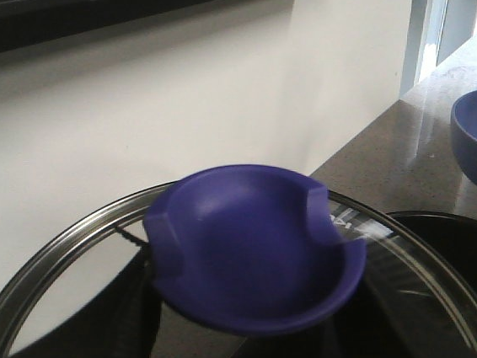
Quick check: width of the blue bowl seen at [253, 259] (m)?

Approx. 0.047 metres.

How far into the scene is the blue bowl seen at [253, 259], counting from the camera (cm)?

Approx. 10.7 centimetres.

